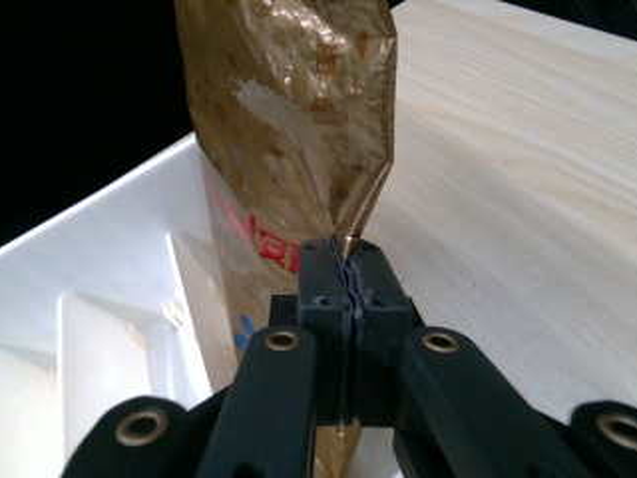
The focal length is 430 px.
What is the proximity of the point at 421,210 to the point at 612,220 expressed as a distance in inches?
3.42

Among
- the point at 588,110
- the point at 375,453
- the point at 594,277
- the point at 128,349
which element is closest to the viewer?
the point at 375,453

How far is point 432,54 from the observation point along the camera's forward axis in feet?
1.067

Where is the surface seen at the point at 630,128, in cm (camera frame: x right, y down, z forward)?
(16.2, -5.8, 23.5)

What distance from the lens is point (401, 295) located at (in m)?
0.081

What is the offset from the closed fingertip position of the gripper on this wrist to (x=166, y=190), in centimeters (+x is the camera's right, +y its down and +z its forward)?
(-6.9, -2.8, 7.4)

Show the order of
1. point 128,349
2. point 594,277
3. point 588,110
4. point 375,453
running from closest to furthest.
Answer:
point 375,453, point 594,277, point 128,349, point 588,110

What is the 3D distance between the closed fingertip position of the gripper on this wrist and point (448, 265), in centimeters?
12.1

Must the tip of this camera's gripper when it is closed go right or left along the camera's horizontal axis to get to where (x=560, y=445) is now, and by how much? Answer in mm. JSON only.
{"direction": "right", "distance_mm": 26}

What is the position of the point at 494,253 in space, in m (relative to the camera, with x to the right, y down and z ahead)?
(0.084, 0.007, 0.213)

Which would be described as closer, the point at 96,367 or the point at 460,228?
the point at 96,367

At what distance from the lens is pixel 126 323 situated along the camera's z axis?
222mm

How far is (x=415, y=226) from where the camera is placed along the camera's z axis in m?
0.237

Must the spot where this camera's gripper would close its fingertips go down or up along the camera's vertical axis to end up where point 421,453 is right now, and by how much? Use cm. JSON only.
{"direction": "down", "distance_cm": 2.7}

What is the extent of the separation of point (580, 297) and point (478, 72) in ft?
0.576

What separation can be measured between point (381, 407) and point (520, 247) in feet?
0.518

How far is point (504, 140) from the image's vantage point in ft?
0.837

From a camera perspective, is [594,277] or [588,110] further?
[588,110]

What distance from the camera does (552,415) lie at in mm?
167

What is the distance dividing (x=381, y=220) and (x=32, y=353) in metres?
0.197

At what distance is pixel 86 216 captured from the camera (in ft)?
0.588

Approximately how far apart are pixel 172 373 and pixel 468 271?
0.158 meters

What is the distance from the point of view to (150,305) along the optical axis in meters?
0.226

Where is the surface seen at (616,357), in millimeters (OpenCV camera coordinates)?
(114, 45, 172)

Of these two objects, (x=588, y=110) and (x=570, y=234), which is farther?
(x=588, y=110)

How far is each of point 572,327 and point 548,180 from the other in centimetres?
8.3

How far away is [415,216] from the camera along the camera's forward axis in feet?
0.791
